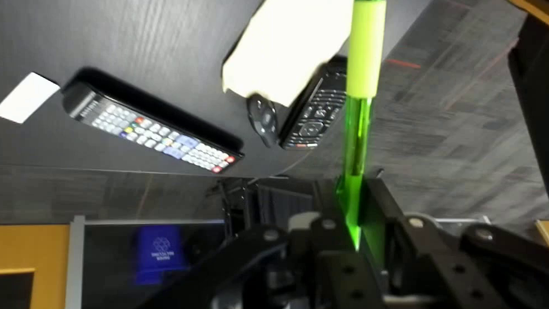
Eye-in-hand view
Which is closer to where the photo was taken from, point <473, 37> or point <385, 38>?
Point <385, 38>.
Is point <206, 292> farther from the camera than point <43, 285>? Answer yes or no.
No.
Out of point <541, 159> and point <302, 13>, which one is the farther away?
Point <541, 159>.
